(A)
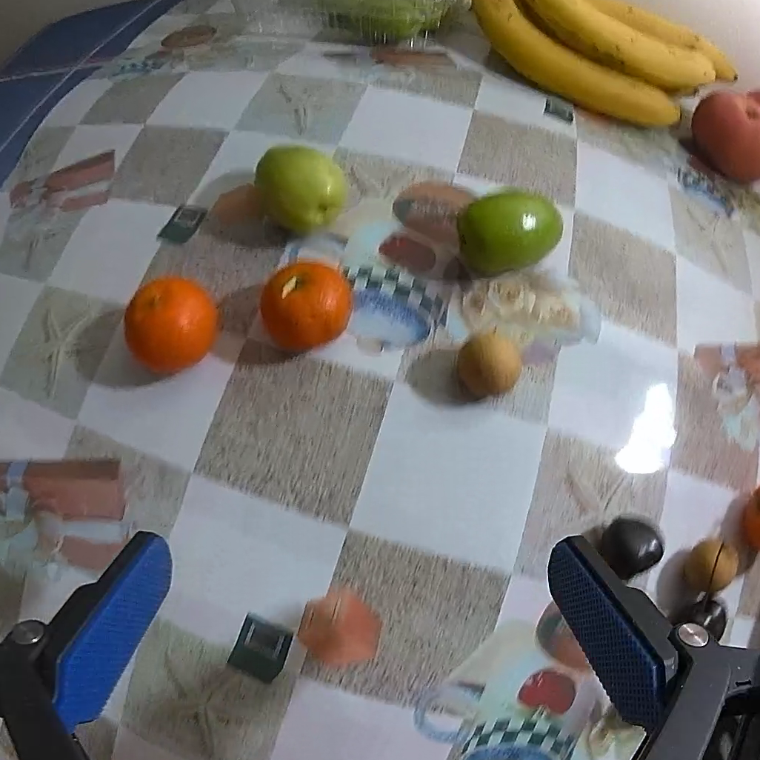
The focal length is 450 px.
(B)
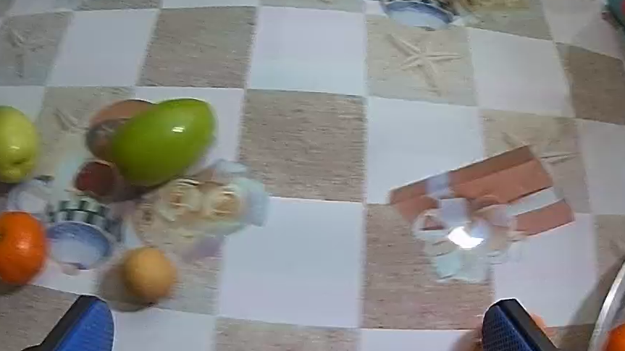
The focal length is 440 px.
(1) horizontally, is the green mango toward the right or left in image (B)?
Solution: Left.
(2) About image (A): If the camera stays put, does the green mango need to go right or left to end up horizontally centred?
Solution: Left.
